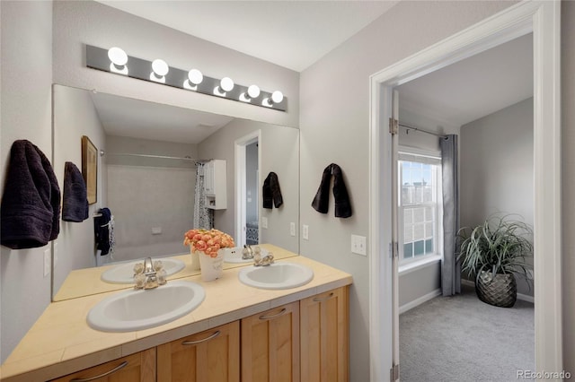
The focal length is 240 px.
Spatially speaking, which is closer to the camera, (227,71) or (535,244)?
(535,244)

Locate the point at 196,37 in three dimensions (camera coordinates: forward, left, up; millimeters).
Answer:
(1599, 612, 1034)

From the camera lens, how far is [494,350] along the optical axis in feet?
7.08

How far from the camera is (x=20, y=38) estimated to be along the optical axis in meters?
0.85

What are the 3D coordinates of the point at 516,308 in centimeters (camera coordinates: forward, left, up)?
(289, -278, -143)

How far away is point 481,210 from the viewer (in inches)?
138

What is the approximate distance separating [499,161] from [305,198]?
3193 mm

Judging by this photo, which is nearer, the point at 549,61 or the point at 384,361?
the point at 549,61

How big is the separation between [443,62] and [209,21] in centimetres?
135

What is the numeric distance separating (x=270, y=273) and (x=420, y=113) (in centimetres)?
271

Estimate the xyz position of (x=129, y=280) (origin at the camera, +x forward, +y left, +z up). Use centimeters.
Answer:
(142, 94, -53)

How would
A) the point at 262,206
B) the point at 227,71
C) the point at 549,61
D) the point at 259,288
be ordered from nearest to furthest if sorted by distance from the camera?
the point at 549,61 < the point at 259,288 < the point at 227,71 < the point at 262,206

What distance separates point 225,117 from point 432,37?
132 cm

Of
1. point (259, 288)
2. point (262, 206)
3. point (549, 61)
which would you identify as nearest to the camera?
point (549, 61)

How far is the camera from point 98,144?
1387 mm

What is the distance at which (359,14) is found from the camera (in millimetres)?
1421

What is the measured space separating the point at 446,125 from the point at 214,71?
332 cm

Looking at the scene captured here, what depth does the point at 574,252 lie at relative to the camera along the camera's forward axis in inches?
31.3

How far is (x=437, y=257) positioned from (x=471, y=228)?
0.80m

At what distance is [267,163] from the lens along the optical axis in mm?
2035

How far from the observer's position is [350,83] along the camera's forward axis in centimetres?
161

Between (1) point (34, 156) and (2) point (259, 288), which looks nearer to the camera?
(1) point (34, 156)

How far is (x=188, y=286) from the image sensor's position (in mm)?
1349
